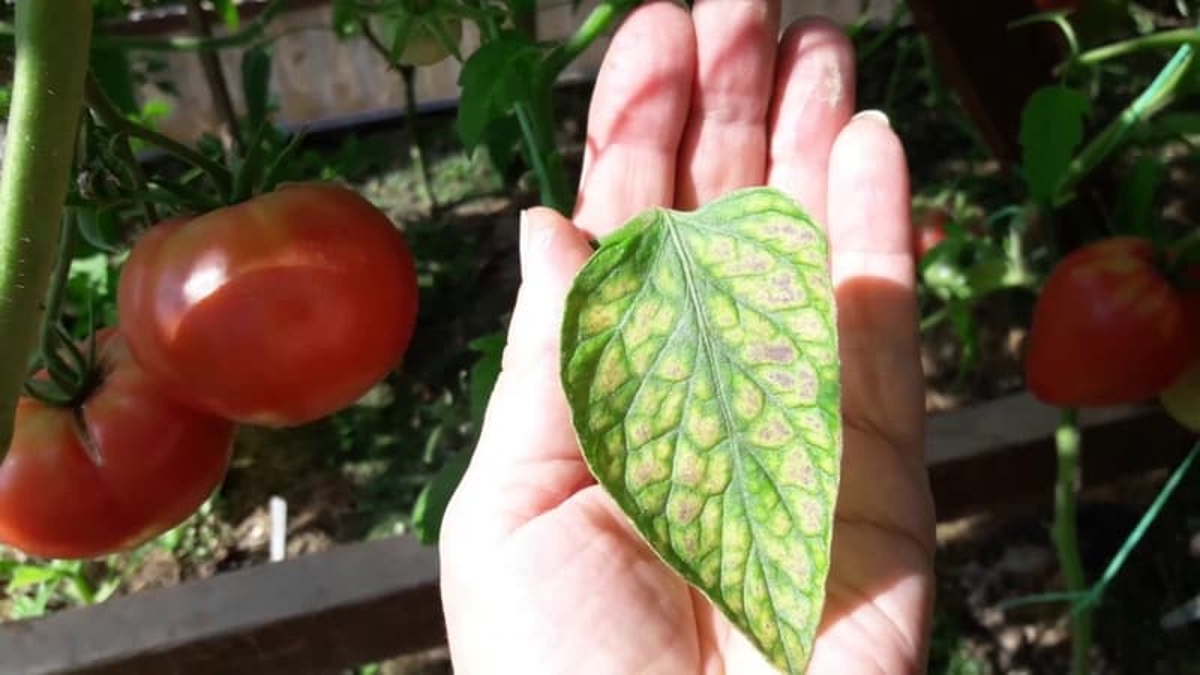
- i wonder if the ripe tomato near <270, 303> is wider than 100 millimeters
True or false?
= False
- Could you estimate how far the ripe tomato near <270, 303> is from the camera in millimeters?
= 504
